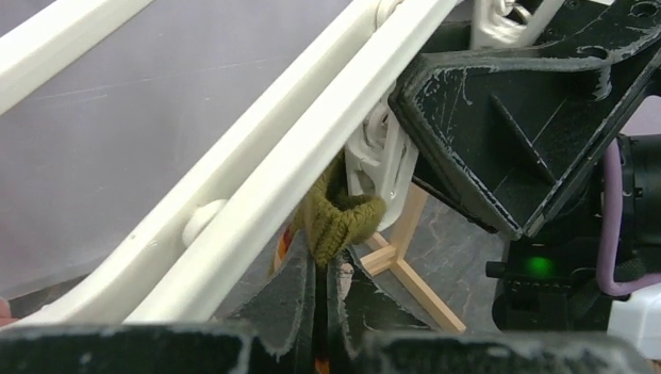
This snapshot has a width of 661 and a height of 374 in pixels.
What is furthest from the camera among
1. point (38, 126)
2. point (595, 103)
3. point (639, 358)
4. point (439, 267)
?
point (439, 267)

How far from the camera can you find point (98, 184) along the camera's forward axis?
1.798 ft

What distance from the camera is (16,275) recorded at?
0.55 m

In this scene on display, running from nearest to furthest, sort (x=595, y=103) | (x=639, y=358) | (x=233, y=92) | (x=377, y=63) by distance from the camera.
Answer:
(x=639, y=358) < (x=377, y=63) < (x=595, y=103) < (x=233, y=92)

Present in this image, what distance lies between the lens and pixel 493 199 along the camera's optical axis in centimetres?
14.6

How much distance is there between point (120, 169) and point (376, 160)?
501 millimetres

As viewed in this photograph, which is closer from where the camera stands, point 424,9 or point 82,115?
point 424,9

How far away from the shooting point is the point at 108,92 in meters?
0.49

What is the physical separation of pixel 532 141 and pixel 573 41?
0.04 meters

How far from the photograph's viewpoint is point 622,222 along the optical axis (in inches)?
8.79

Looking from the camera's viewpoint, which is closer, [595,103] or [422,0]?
[422,0]

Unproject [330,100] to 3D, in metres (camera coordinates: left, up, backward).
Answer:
(0.000, 0.018, -0.095)

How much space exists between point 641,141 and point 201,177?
0.23 m

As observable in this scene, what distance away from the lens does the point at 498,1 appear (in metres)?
0.15

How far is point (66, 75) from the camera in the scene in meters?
0.46

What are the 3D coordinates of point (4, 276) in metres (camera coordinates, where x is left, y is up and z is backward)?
(0.388, -0.106, -0.542)

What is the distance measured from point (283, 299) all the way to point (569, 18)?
0.15 meters

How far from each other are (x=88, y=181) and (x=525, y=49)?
20.81 inches

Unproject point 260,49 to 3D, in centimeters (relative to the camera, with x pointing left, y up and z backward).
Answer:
(8.7, 16.9, -56.4)

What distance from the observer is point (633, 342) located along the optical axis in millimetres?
260

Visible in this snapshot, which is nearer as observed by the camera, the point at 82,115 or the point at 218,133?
the point at 82,115

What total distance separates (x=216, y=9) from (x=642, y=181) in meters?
0.44

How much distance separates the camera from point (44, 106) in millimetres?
462
